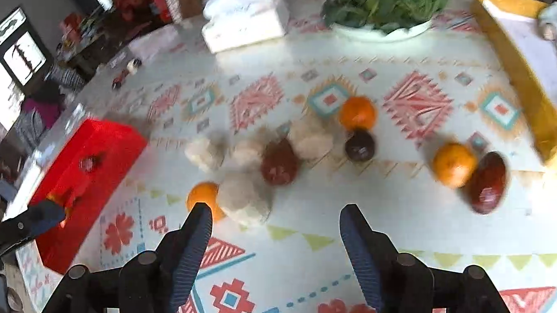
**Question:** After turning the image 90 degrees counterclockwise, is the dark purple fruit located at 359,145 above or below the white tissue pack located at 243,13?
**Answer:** above

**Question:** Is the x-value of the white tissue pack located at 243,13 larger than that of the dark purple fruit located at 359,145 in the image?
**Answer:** no

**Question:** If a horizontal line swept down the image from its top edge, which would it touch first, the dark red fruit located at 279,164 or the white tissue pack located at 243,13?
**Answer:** the white tissue pack

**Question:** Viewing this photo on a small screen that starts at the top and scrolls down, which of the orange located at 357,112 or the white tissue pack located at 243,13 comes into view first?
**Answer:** the white tissue pack

